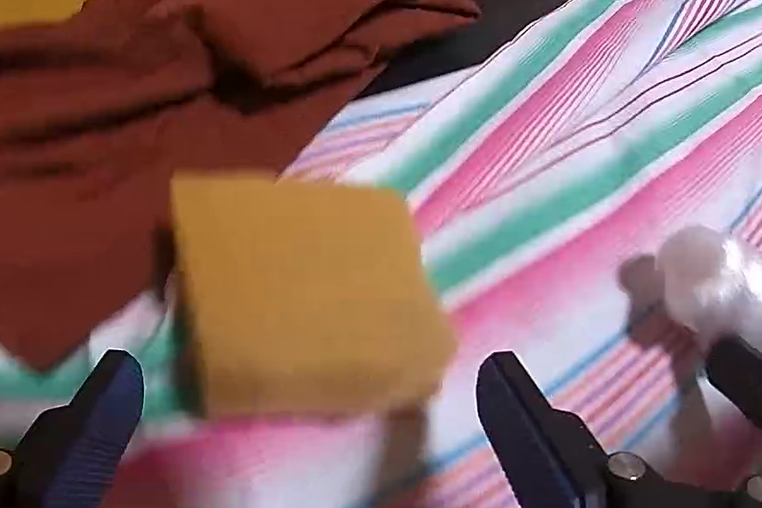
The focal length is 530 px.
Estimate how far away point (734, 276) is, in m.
0.13
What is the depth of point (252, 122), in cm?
19.8
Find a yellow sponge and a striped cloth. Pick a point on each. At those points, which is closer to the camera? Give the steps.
Yellow sponge: pixel (307, 294), depth ~ 12.0 cm
Striped cloth: pixel (620, 144), depth ~ 19.7 cm
Comparison: 12.0 < 19.7
Closer: yellow sponge
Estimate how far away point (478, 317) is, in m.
0.16
